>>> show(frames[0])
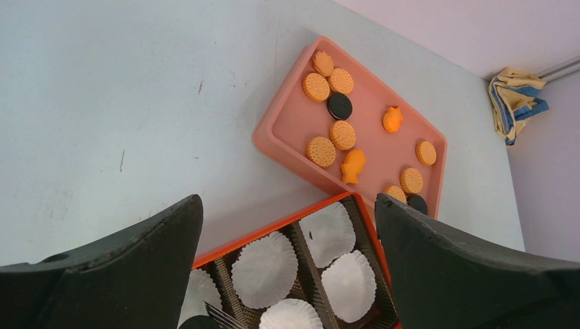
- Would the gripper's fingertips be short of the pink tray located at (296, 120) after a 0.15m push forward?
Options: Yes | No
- Yes
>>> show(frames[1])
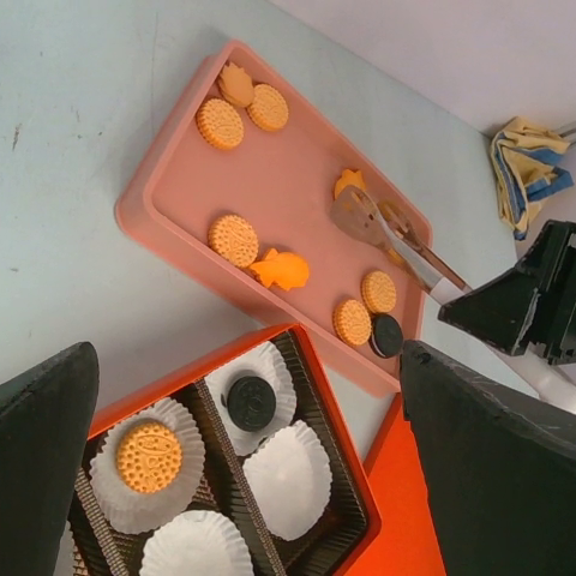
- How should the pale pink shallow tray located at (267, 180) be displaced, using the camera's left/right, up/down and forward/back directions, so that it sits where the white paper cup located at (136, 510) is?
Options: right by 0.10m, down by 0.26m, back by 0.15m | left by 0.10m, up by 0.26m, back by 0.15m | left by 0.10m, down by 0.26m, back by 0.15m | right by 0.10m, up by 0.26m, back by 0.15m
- left by 0.10m, down by 0.26m, back by 0.15m
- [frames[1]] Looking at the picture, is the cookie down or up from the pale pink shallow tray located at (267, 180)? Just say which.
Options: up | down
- down
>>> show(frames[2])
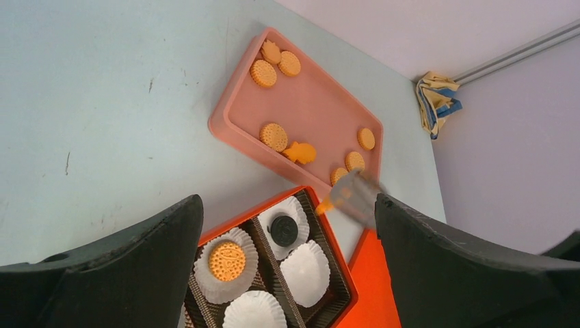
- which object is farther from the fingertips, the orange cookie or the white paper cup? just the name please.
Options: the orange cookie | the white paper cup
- the orange cookie
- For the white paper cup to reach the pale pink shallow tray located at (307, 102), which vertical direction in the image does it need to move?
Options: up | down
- up
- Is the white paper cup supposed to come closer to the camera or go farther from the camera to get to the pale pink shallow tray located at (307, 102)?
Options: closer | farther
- farther
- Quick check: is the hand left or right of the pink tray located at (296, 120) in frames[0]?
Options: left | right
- left
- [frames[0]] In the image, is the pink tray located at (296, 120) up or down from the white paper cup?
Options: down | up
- up
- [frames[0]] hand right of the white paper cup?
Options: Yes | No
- No
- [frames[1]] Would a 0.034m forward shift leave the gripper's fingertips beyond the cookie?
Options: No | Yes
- No
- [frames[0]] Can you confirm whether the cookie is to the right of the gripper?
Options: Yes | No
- Yes
